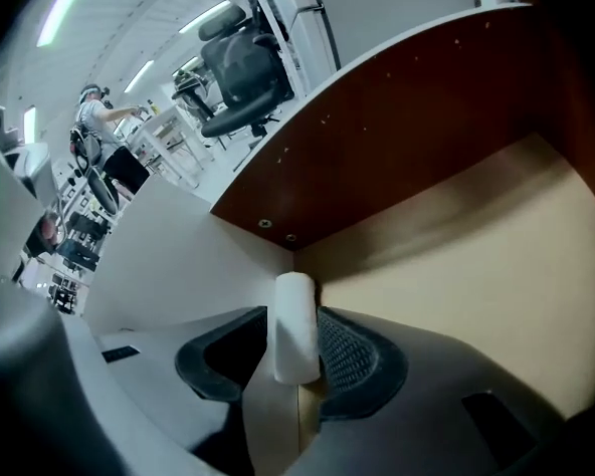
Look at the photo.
(1) Locate a small white cylinder with one point.
Solution: [295, 326]
(2) What depth does the camera see point [261, 317] at?
Solution: 9.7 centimeters.
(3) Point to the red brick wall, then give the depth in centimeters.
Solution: I don't see a red brick wall.
